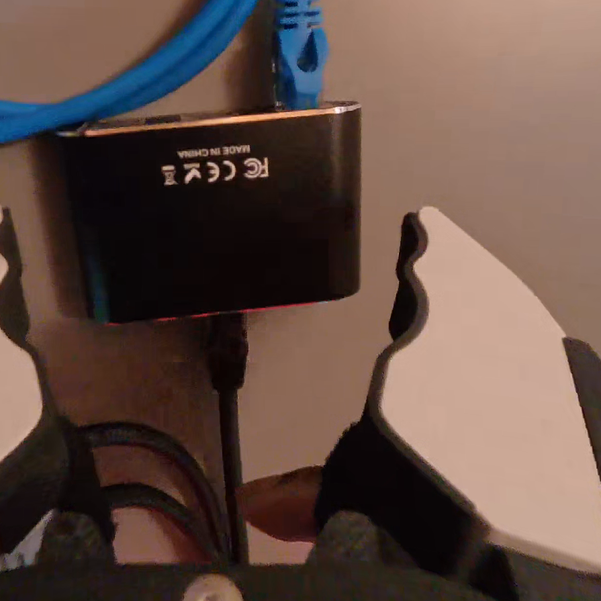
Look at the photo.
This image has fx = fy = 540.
Of the spot at (24, 330) and the spot at (31, 109), the one with the larger depth is the spot at (31, 109).
Along the camera's viewing axis, the spot at (28, 199) is 0.140 metres out.
The straight-line distance between the spot at (31, 109) and the spot at (169, 99) is 0.037 metres.
The picture puts the spot at (593, 597) at a depth of 0.065 metres.
The z-distance from the camera to the spot at (105, 142) is 0.120 metres.
From the spot at (593, 597) to the spot at (28, 199) it is 0.143 metres.
